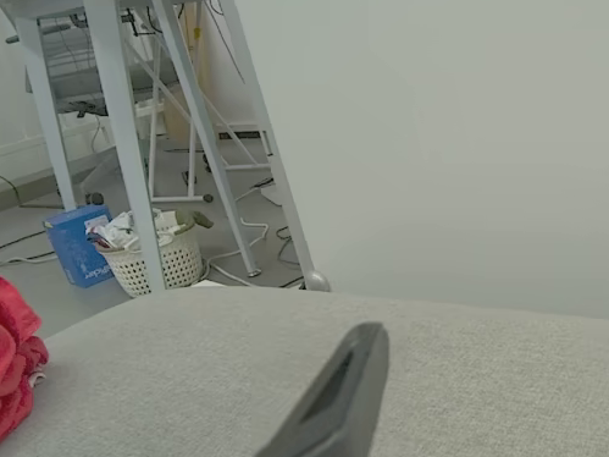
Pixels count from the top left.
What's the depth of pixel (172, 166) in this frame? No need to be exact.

296 centimetres.

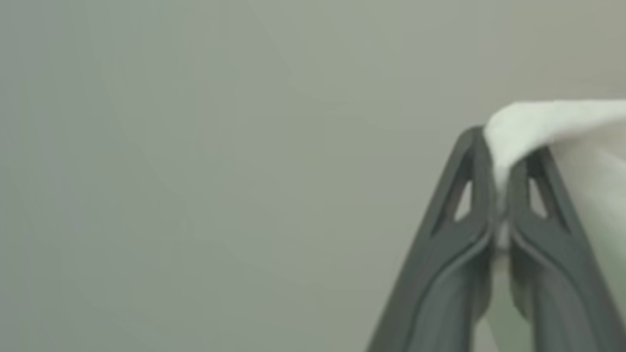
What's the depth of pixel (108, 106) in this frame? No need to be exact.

35 centimetres.

